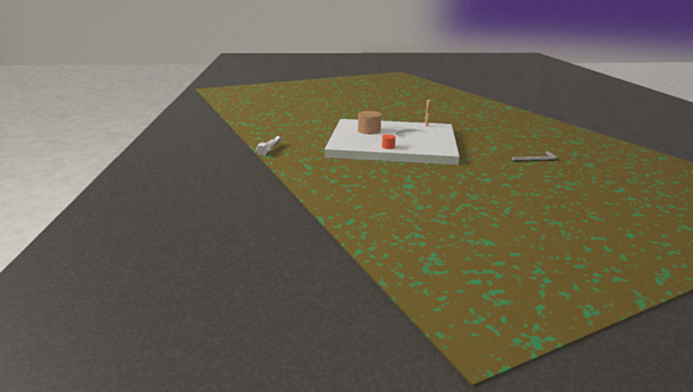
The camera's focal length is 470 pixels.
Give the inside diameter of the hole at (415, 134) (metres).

About 0.044 meters.

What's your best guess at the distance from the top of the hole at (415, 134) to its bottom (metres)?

About 0.004 meters.

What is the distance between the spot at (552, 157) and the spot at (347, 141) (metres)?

About 0.212 meters.

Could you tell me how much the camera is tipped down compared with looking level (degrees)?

About 25°.

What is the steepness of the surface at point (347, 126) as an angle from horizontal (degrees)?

About 0°.

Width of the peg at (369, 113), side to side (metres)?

About 0.027 meters.

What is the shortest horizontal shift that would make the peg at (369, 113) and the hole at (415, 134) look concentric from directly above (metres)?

About 0.053 meters.

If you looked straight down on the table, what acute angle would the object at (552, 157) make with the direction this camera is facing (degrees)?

About 84°.

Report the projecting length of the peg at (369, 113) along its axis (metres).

About 0.020 meters.

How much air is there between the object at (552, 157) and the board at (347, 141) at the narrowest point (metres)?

About 0.055 meters.

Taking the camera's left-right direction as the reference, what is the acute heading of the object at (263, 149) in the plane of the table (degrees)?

About 72°.

